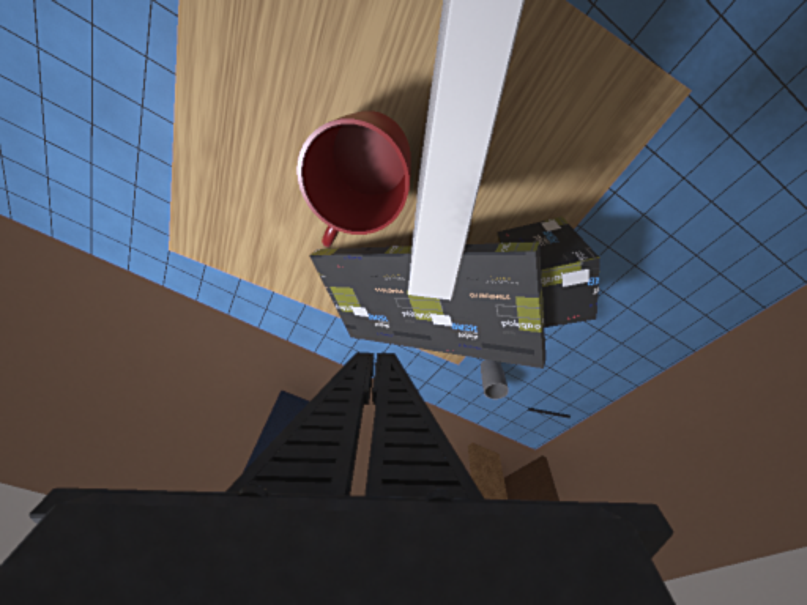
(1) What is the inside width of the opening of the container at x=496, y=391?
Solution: About 1 inch.
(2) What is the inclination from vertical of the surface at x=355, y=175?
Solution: About 89°.
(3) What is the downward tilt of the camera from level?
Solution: About 54°.
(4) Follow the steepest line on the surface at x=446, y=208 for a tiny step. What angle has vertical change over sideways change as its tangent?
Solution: About 0°.
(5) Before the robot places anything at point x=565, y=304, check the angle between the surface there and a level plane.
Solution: About 0°.
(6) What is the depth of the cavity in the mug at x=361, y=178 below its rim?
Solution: About 3 inches.
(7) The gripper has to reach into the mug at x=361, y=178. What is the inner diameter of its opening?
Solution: About 3 inches.
